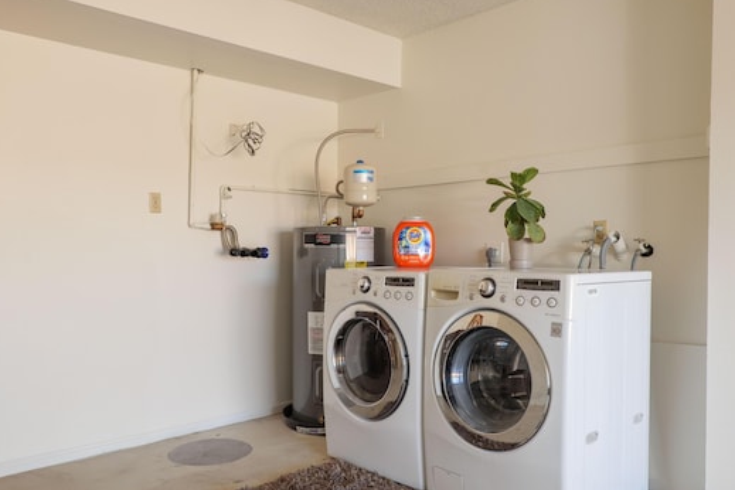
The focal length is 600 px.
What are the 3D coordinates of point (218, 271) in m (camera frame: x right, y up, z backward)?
(-0.85, -0.15, -3.41)

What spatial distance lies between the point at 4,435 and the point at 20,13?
1825 mm

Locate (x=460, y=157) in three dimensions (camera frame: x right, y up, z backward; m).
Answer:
(0.51, 0.48, -3.30)

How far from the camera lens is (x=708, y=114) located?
7.86 feet

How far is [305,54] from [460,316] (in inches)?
66.8

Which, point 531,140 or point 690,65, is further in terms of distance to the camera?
point 531,140

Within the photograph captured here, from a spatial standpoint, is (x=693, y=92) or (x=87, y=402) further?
(x=87, y=402)

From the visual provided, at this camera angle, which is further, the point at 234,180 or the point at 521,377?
the point at 234,180

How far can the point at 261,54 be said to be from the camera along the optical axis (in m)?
3.02

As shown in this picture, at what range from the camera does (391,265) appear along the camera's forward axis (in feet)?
11.8

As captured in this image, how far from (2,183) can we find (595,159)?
2.66 m

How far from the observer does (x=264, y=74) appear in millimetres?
3368

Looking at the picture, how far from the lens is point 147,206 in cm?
311

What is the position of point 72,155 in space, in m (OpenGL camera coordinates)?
(-1.40, 0.43, -2.86)

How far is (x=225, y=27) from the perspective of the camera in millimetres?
2840

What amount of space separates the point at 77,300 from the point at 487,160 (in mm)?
2172

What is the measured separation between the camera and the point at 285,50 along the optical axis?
3069 mm

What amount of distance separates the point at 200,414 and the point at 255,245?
101 cm

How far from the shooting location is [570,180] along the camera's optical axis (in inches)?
110

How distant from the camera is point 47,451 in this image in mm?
2760

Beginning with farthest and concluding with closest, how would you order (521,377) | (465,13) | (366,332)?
(465,13), (366,332), (521,377)

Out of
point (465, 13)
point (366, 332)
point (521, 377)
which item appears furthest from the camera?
point (465, 13)

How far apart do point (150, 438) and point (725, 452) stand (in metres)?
2.63
